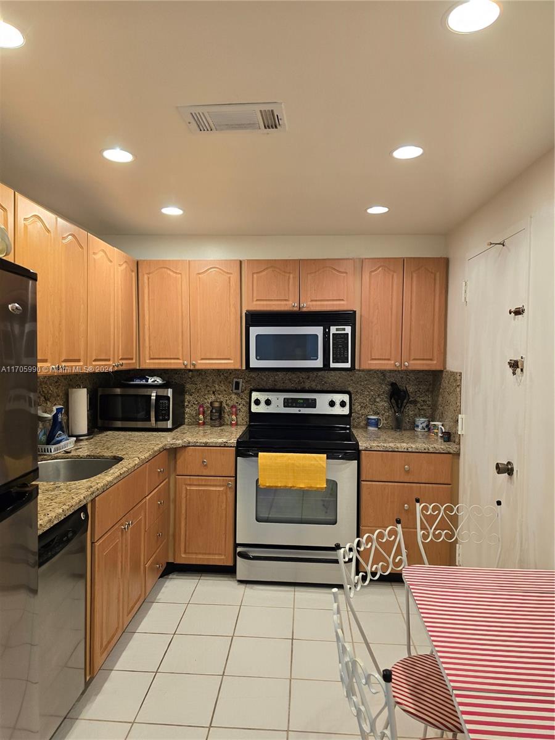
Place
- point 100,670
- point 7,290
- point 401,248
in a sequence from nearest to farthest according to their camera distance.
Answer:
point 7,290, point 100,670, point 401,248

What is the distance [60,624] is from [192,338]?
2036 mm

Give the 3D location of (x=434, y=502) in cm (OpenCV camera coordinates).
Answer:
(102, 86, 290)

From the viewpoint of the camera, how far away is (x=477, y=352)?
8.33 feet

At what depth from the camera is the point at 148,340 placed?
3.29m

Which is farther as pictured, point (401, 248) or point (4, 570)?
point (401, 248)

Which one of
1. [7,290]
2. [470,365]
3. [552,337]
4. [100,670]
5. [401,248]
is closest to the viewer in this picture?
[7,290]

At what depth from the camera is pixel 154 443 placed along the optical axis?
2809 millimetres

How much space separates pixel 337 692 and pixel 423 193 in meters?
2.45

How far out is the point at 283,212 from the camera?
276 centimetres

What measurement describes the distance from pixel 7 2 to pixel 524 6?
126 centimetres

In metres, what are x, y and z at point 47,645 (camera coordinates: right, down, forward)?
(-0.78, 0.94, 1.51)

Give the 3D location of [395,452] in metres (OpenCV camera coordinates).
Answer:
(0.77, 0.54, 2.90)

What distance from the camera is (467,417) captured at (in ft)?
8.90

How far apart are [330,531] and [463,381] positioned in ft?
4.18

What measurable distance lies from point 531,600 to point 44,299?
7.19 feet

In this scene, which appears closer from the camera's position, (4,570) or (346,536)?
(4,570)

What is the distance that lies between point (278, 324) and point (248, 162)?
1302mm

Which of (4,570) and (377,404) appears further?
(377,404)

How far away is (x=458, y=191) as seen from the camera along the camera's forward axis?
2346 millimetres

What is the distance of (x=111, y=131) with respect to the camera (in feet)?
5.66

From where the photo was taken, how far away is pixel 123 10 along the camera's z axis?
111 cm

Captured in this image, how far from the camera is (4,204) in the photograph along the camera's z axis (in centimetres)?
174
